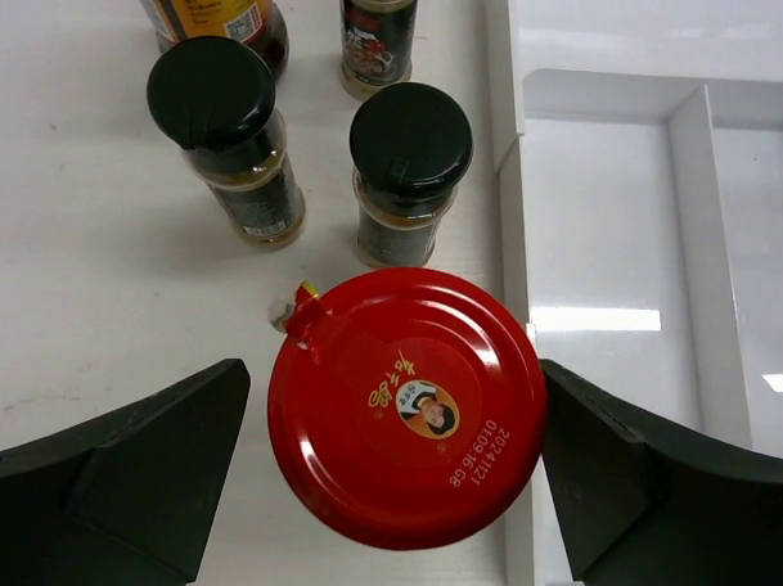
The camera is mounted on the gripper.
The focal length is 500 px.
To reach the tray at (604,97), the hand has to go right.
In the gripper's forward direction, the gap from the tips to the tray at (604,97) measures 6.9 inches.
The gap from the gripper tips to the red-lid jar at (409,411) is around 1.5 inches.
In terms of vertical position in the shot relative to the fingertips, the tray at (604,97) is further up.
